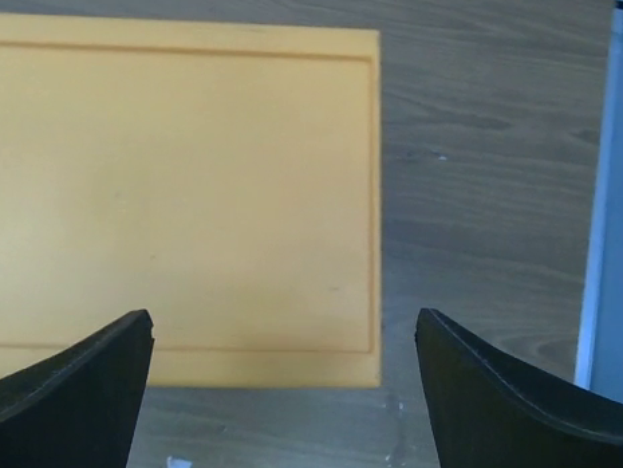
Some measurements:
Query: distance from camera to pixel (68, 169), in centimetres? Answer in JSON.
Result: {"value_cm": 23.0}
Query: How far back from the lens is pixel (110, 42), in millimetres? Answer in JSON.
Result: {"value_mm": 237}
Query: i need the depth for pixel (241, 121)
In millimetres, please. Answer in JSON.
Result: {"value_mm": 239}
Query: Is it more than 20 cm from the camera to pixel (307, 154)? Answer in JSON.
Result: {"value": true}
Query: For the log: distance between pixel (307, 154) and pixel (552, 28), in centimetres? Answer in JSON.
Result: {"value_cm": 29.6}
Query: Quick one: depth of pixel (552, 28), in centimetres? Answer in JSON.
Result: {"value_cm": 42.4}
